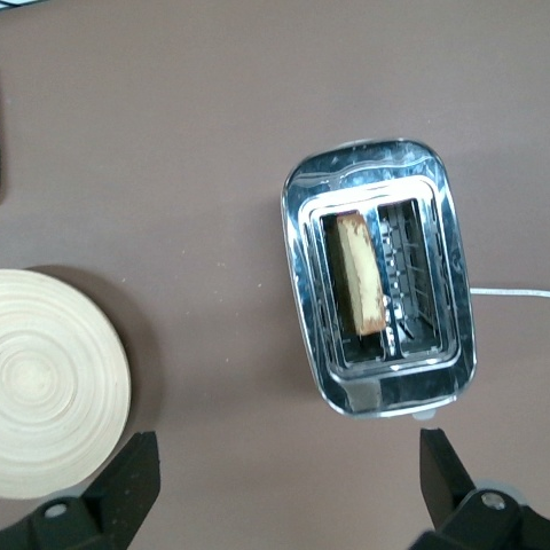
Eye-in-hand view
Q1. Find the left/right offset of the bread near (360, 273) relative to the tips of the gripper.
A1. Right: 4.7 centimetres.

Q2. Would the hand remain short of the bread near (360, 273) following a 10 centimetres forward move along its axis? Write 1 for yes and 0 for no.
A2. 1

